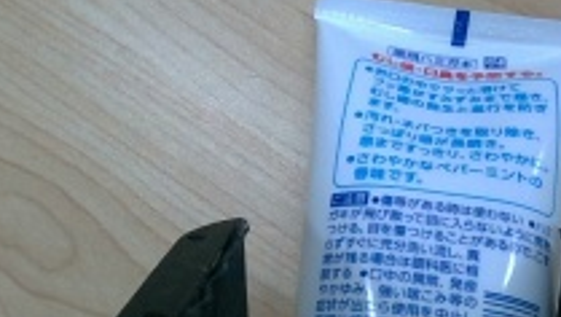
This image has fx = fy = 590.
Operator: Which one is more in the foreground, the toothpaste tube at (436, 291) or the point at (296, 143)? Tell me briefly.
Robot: It's the toothpaste tube at (436, 291).
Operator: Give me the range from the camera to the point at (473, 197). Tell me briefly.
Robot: 0.099 metres or so.
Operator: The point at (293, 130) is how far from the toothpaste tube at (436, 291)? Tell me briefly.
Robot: Best guess: 0.055 metres.
